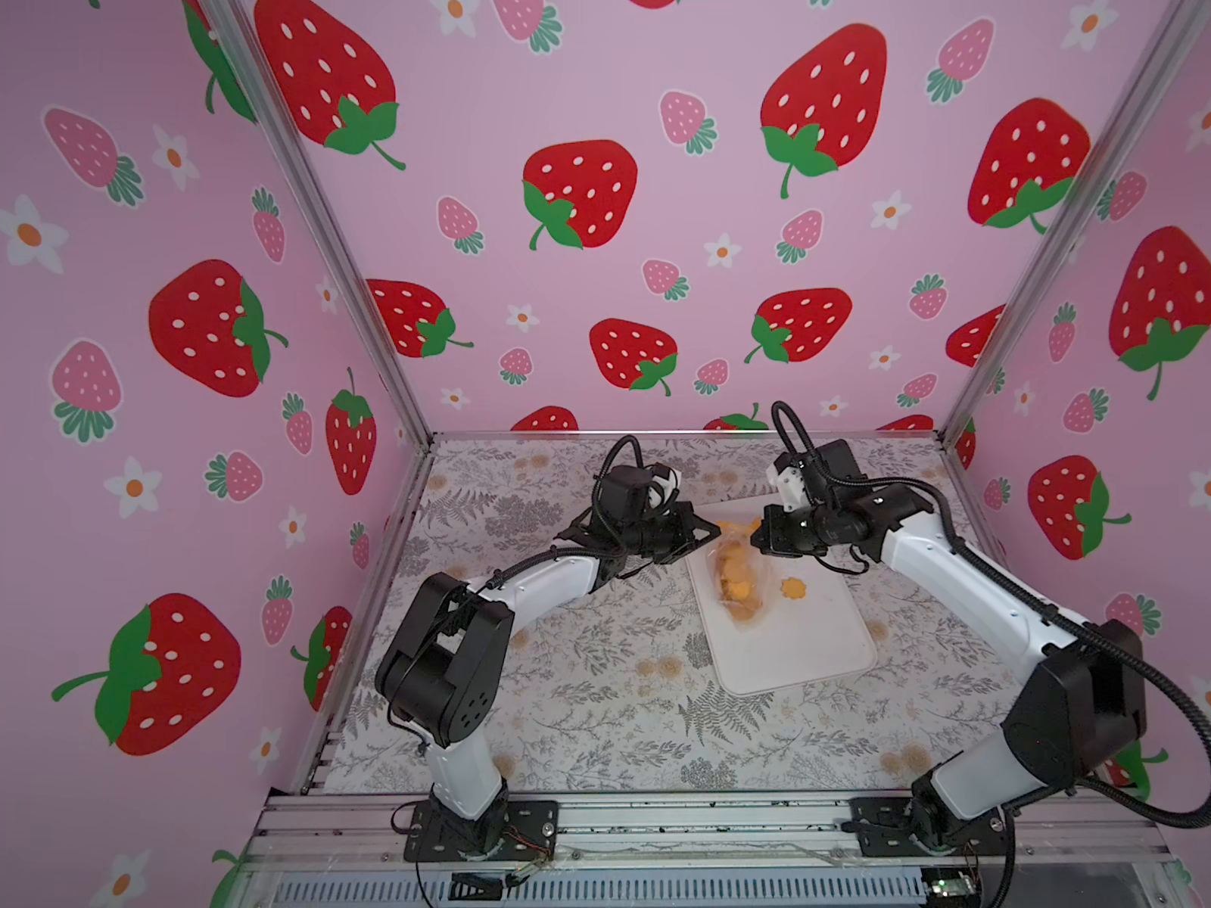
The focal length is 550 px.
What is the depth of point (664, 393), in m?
1.199
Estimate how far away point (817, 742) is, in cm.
83.4
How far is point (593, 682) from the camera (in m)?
0.891
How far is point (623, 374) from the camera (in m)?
1.164
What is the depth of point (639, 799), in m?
0.787
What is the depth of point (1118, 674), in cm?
44.3
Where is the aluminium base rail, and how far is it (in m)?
(1036, 850), 0.739 m
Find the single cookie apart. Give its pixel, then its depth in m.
(792, 588), 0.990 m
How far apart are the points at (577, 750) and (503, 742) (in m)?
0.113
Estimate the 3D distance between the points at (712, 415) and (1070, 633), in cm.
86.2
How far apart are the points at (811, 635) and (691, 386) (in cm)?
56.4
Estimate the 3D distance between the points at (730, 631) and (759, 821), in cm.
27.9
